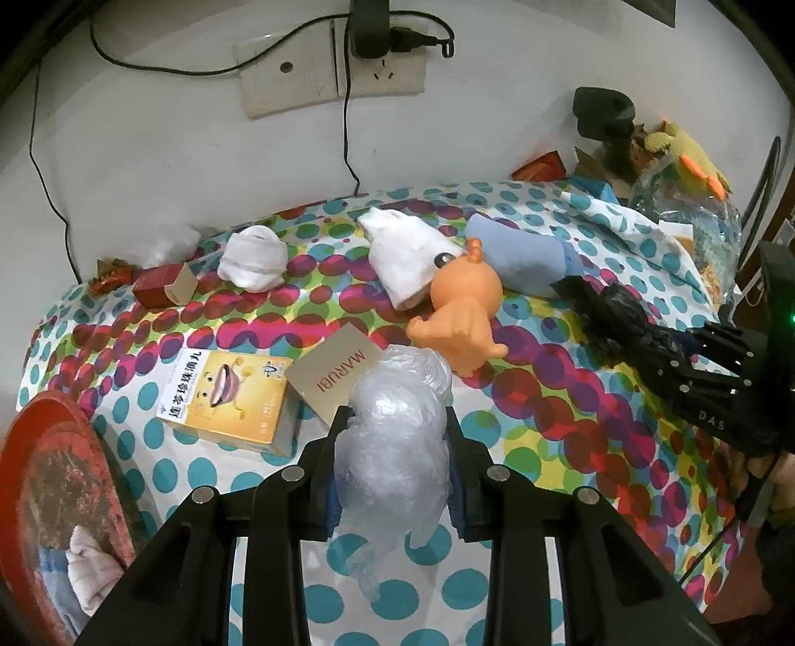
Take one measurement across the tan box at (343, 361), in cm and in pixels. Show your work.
Physical size ≈ 4.4 cm
Endpoints: (304, 400), (368, 337)
Apparent size = √((368 - 304)² + (400 - 337)²) = 90 px
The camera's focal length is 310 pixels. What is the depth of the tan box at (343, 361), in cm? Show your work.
Distance from the camera = focal length · physical size / apparent size = 310 · 4.4 / 90 = 15.2 cm
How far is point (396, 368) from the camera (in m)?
0.114
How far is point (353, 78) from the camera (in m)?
0.202
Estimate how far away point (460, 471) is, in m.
0.078
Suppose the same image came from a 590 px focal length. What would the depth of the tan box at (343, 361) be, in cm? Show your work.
Distance from the camera = focal length · physical size / apparent size = 590 · 4.4 / 90 = 28.8 cm
